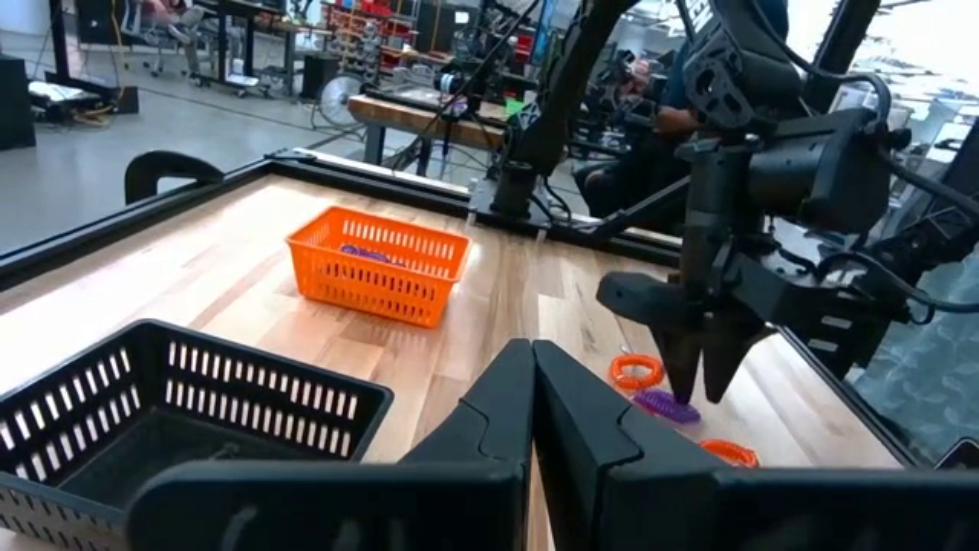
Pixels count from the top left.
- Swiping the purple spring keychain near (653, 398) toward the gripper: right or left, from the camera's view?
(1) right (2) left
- 2
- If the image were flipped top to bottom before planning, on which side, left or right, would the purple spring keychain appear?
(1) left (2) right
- 2
